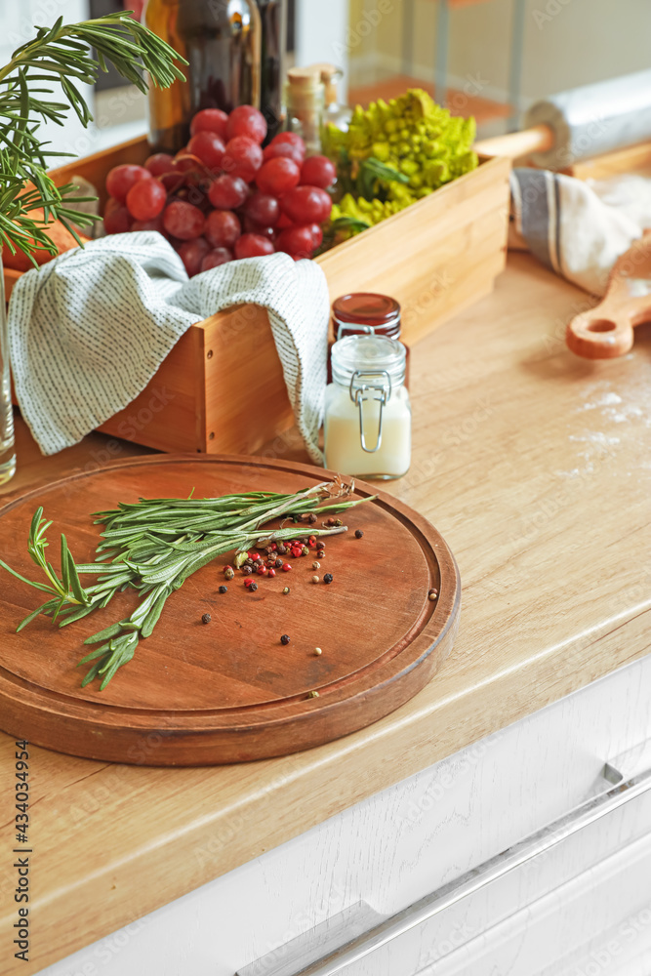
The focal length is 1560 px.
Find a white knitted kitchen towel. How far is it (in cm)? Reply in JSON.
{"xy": [141, 322], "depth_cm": 109.0}
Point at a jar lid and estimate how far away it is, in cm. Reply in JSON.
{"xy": [368, 358], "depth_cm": 108.8}
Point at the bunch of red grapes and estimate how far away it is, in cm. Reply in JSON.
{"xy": [225, 193], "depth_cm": 120.7}
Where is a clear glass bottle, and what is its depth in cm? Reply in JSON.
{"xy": [368, 409], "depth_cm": 109.2}
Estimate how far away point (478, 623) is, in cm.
97.9
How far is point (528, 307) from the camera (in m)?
1.405
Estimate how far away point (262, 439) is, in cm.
115.9
